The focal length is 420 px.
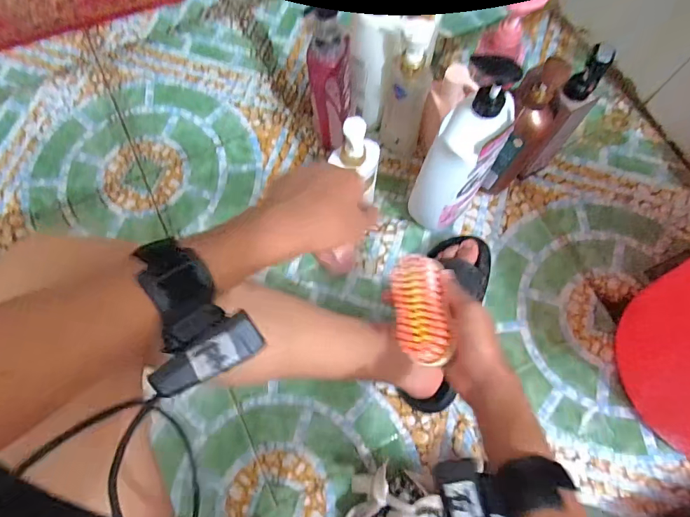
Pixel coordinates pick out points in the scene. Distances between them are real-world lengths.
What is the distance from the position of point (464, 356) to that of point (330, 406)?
306 millimetres

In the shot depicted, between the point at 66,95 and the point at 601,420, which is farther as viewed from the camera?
the point at 66,95

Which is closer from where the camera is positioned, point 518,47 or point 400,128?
point 518,47

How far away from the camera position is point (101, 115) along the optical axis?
79.8 centimetres

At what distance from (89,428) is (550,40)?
1009 millimetres

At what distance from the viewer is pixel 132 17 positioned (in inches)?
34.63

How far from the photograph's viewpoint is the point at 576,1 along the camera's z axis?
2.821 feet

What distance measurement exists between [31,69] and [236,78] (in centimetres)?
40.4

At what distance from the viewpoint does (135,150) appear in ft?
2.545

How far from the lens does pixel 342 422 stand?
0.629 meters

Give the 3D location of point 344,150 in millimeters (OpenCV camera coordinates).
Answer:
(-1, -149, 582)

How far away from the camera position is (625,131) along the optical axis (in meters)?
0.796

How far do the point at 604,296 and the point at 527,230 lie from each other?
164mm

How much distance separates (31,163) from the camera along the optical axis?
2.515ft

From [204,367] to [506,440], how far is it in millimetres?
241

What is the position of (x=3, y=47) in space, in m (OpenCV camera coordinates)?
(-0.697, -0.431, 0.860)

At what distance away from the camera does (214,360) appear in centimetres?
26.1

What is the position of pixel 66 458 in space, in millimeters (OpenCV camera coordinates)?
(-193, 139, 290)

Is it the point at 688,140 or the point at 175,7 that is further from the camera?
the point at 175,7

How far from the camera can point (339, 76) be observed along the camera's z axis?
1.996ft

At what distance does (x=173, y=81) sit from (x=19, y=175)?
1.073 ft

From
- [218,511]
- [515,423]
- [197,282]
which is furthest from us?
[218,511]

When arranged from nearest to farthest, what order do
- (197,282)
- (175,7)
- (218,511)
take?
(197,282) → (218,511) → (175,7)
